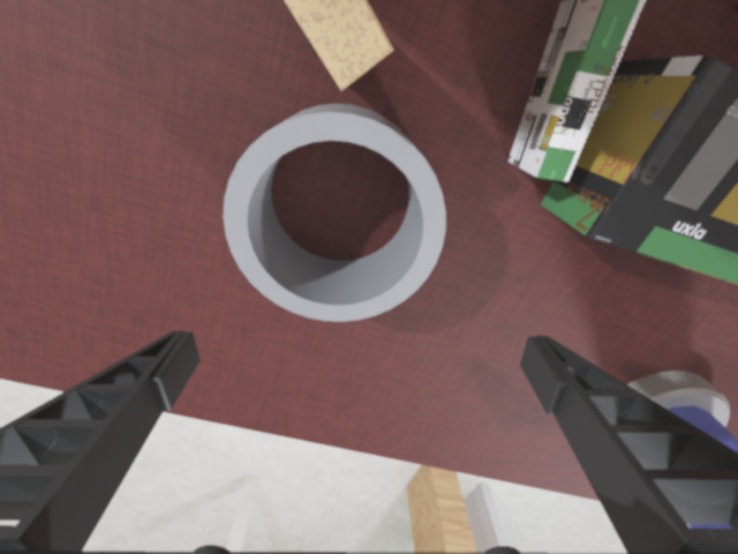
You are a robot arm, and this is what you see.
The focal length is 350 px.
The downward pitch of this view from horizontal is 60 degrees.
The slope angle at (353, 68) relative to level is 2 degrees.
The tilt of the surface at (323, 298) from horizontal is 88 degrees.
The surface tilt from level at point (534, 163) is 90 degrees.
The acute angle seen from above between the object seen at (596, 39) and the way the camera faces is 12 degrees.
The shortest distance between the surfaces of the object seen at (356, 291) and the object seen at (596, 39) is 0.044 m.
